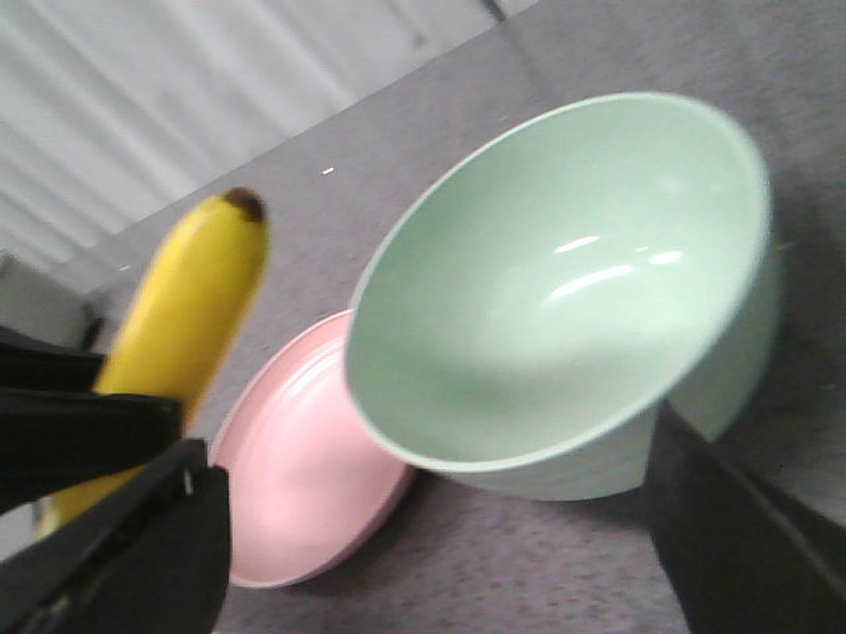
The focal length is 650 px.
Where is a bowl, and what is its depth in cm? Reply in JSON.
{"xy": [583, 278], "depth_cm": 35.9}
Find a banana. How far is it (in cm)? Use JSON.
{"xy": [189, 307], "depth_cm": 23.4}
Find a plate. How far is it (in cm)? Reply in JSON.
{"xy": [312, 485], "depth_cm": 41.8}
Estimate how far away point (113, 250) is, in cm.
112.1
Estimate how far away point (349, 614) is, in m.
0.34
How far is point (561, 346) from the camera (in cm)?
34.8
